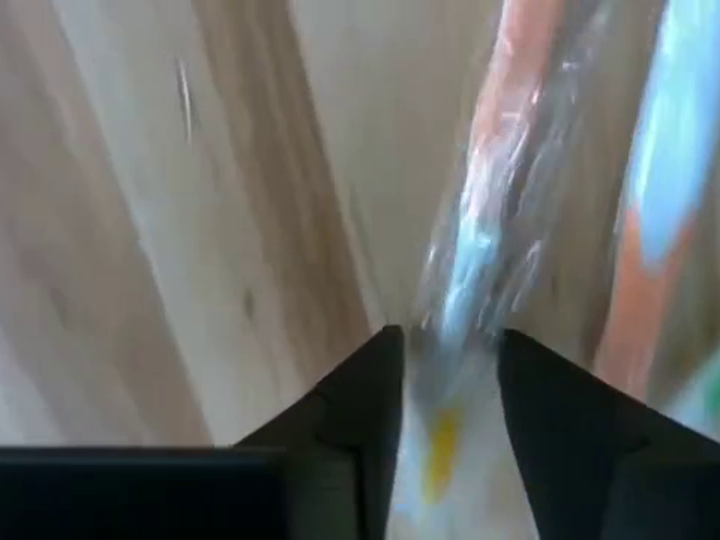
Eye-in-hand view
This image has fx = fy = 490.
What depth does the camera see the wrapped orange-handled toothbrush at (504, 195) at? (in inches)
About 3.9 in from the camera.

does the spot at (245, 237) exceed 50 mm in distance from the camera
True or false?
true

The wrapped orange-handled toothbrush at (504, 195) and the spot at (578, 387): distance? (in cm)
They're about 4.3 cm apart.

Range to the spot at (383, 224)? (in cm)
Approximately 10.3 cm.

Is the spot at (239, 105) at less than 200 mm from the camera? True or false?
true

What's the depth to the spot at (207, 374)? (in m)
0.116 m from the camera.

